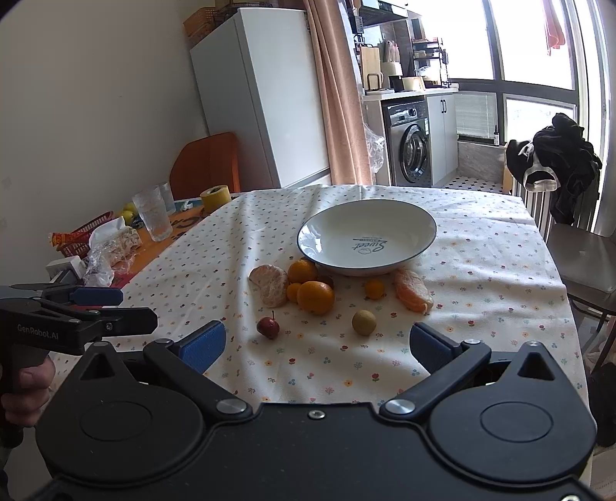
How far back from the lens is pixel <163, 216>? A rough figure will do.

The depth is 647 mm.

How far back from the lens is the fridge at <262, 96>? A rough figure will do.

The depth is 1063 mm.

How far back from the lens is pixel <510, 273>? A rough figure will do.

The depth is 324 mm.

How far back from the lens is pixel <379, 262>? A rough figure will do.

The depth is 402 mm.

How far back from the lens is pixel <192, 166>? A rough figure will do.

The depth is 1351 mm.

